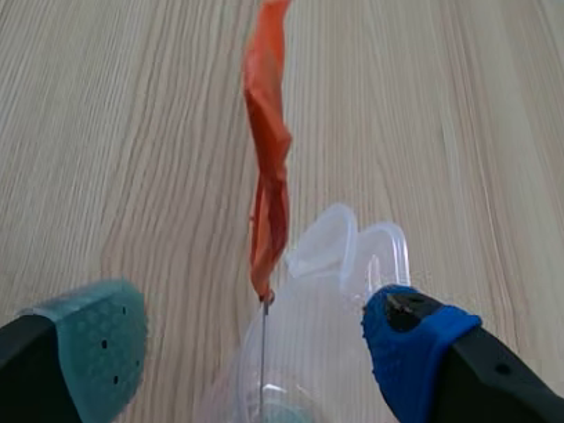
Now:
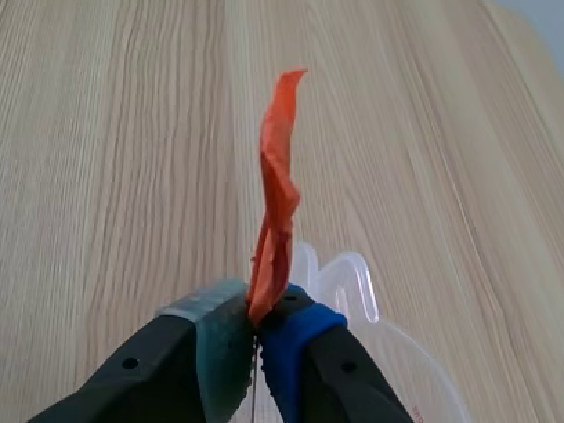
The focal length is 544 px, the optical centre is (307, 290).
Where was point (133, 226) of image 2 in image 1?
[159, 159]
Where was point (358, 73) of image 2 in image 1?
[404, 40]
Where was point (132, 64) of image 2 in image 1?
out of view
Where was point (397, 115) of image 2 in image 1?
[436, 90]
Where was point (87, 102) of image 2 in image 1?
[126, 21]
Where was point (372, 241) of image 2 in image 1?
[396, 214]
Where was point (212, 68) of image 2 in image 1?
[258, 7]
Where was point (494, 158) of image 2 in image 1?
[525, 151]
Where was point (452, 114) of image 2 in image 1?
[491, 98]
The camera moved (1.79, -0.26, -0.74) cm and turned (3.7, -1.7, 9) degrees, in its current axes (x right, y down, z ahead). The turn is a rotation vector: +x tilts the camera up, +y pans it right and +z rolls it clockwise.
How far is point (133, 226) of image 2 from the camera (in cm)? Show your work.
Same point in image 1: (159, 159)
Lens distortion: small
With the camera's turn undone = (159, 159) rotated by (-3.7, 1.7, -9) degrees = (162, 219)
Parallax in x = 162 − 133 = 29 px
Pixels from centre = 162 − 307 = -145 px
Depth = (focal length × move right − pixels from centre × move ahead) ÷ parallax = (544 × 1.79 − (-145) × (-0.74)) ÷ 29 = (973.76 − 107.3) ÷ 29 = 866.46 ÷ 29 = 29.9 cm
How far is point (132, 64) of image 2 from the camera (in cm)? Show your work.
Same point in image 1: out of view, so can't triangulate
Depth by eye ≈ 36.3 cm
